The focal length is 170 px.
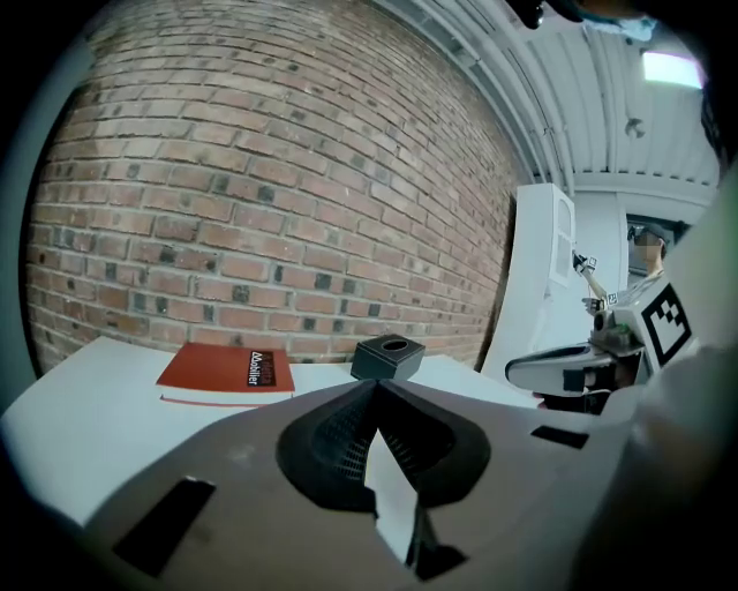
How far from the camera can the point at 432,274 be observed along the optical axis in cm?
64.1

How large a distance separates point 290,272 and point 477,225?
0.870 meters

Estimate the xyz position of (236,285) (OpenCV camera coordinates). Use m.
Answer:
(-0.297, -0.021, 0.327)

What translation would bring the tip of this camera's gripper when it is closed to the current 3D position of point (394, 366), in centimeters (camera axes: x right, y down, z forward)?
(4.2, 10.4, 25.5)

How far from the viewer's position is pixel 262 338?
375 millimetres

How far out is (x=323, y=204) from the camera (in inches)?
15.42

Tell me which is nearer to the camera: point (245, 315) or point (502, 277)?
point (245, 315)

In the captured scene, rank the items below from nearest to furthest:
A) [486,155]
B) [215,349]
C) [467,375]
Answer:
1. [215,349]
2. [467,375]
3. [486,155]

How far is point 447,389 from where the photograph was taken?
17.55 inches

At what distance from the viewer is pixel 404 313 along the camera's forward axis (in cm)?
60.0

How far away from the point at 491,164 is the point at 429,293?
953mm

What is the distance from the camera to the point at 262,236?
0.336m

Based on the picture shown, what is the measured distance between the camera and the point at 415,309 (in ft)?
2.057

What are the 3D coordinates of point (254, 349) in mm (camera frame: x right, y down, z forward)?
(-280, 129, 359)

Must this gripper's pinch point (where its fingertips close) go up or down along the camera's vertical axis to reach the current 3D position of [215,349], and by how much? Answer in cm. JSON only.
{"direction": "down", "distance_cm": 6.6}

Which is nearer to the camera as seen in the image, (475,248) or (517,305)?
(475,248)

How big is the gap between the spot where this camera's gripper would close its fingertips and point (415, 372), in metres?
0.452

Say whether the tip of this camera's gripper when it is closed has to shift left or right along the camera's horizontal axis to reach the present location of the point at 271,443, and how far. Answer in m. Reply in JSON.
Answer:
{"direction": "left", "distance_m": 0.038}

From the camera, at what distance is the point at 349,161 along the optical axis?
39.8 centimetres

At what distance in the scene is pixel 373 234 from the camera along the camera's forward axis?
0.479 m

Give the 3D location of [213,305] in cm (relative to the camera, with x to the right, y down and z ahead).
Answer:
(-34.8, 2.3, 30.6)

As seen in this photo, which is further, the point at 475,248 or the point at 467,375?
the point at 475,248

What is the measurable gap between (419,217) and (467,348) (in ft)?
2.591

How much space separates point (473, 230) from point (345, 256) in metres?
0.668

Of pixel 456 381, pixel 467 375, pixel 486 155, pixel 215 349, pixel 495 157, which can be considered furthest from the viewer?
pixel 495 157

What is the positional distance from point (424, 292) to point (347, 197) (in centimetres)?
41.9

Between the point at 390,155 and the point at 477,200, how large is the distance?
55.7cm
